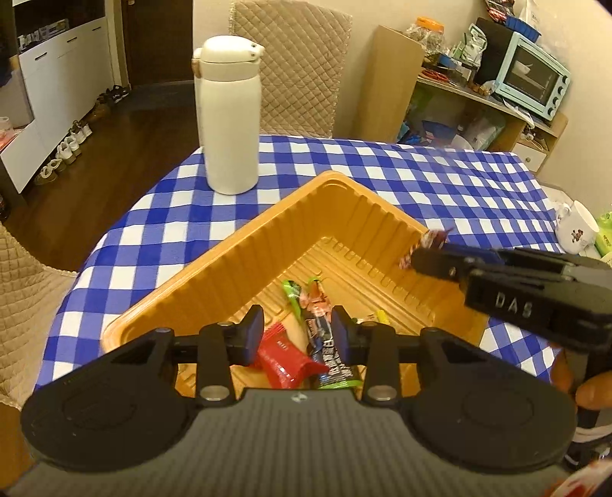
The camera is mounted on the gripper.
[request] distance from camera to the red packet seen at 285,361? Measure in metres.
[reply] 0.191 m
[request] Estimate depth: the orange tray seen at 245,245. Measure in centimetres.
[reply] 22.9 cm
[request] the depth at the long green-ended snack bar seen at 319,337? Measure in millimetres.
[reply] 222 mm
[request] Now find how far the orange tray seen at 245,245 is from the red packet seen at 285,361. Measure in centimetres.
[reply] 9.7 cm
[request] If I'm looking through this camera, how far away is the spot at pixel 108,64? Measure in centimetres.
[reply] 183.4 cm
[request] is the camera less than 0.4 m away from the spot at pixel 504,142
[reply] no
